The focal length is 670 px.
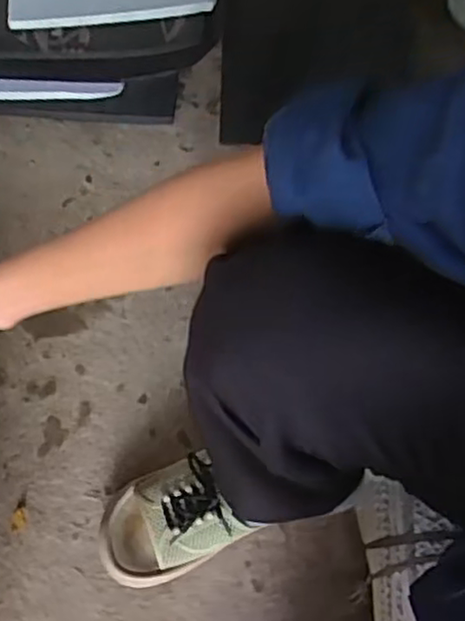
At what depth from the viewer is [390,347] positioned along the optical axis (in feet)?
1.108

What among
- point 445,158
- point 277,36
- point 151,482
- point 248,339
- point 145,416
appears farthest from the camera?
point 277,36

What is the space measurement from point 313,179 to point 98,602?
0.502 metres

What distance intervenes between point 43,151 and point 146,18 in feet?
0.654

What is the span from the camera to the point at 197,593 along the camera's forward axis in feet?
2.156

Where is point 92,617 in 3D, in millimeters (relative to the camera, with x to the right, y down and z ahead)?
(-142, 312, 634)

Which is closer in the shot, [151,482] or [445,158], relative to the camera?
[445,158]

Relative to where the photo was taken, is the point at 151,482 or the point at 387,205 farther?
the point at 151,482

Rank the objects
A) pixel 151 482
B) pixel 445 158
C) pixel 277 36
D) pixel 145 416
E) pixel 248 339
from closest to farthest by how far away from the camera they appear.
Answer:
pixel 445 158
pixel 248 339
pixel 151 482
pixel 145 416
pixel 277 36

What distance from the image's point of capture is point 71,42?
32.55 inches

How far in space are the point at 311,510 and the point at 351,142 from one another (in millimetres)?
360

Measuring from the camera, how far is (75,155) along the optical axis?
0.832 m

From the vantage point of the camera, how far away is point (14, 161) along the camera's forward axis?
32.15 inches

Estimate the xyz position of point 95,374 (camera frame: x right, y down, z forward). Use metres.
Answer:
(-0.155, 0.073, 0.736)

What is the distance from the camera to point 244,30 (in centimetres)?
91.7

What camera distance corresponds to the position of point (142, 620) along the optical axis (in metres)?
0.636

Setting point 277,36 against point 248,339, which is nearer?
point 248,339

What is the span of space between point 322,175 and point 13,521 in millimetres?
509

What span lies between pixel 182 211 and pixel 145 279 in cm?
5.7

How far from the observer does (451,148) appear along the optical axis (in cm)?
29.8

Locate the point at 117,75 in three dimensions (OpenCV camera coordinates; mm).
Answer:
(-140, -271, 814)

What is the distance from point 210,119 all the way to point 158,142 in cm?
7.3

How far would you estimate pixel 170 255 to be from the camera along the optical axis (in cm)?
40.8
